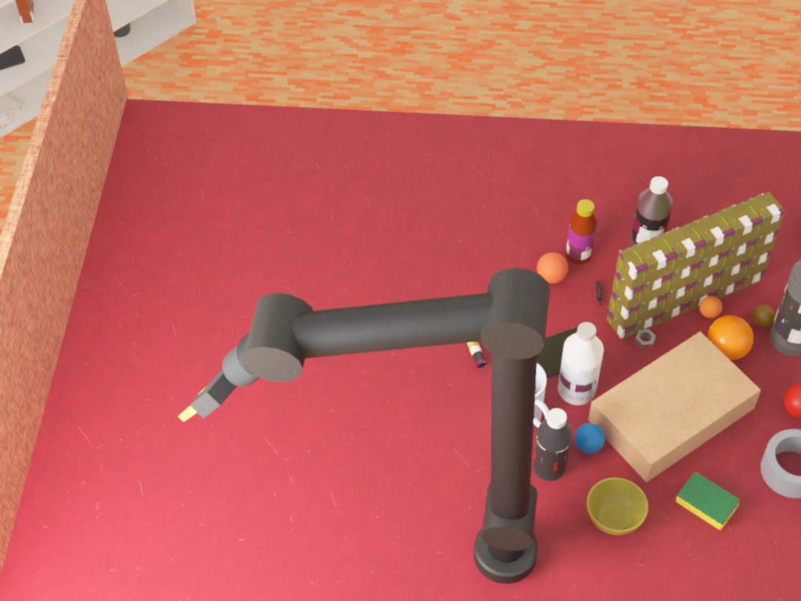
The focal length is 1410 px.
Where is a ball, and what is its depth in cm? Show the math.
Location: (552, 268)
Opposite edges: (542, 256), (563, 278)
Apparent span = √((563 - 542)² + (278 - 256)²) = 30 px
Actual span ≈ 5.6 cm
Distance = focal length · actual span / apparent span = 1410 · 5.6 / 30 = 263.2 cm
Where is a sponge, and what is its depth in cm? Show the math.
Location: (707, 500)
Opposite edges: (685, 485), (731, 515)
Apparent span = √((731 - 685)² + (515 - 485)²) = 55 px
Actual span ≈ 8.7 cm
Distance = focal length · actual span / apparent span = 1410 · 8.7 / 55 = 223.0 cm
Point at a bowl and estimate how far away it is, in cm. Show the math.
Location: (616, 505)
Opposite edges: (595, 484), (638, 527)
Apparent span = √((638 - 595)² + (527 - 484)²) = 61 px
Actual span ≈ 9.6 cm
Distance = focal length · actual span / apparent span = 1410 · 9.6 / 61 = 221.9 cm
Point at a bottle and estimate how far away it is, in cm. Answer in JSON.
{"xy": [552, 446], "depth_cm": 226.8}
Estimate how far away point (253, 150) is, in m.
2.808
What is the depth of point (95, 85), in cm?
266.3
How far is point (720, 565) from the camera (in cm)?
226.3
